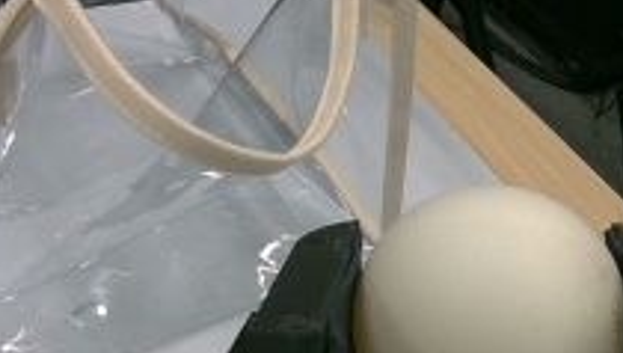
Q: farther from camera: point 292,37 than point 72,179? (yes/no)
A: No.
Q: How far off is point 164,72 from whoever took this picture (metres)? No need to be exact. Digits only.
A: 0.46
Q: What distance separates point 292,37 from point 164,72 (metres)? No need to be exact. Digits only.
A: 0.23
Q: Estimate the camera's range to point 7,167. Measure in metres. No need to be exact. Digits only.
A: 0.39
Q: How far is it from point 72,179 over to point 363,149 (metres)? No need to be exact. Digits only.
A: 0.17
